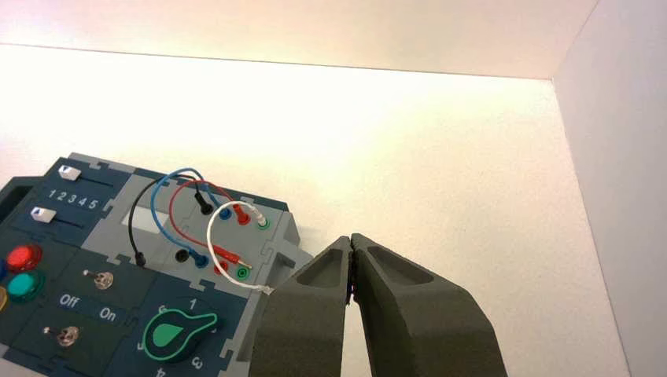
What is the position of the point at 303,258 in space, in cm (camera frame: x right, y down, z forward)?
(-2.8, 7.1, 33.0)

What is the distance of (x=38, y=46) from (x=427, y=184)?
846 millimetres

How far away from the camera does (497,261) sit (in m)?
0.41

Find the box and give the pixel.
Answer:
[169, 221]

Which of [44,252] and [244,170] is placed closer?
[44,252]

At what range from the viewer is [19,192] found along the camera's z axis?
0.41m

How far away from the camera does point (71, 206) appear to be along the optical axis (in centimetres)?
38.6

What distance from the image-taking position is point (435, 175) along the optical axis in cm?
48.8

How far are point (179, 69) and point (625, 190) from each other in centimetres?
72.8

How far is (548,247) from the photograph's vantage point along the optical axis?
1.383 feet

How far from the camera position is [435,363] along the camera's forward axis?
0.07 m

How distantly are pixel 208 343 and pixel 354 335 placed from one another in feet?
0.52

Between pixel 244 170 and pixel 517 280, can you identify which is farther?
pixel 244 170

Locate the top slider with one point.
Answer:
(71, 173)

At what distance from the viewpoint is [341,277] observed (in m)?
0.09

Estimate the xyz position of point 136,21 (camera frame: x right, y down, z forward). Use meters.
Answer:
(-0.360, -0.305, 0.610)

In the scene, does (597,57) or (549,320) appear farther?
(597,57)

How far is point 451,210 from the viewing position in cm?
45.7

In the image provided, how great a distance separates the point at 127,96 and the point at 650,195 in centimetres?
78.1
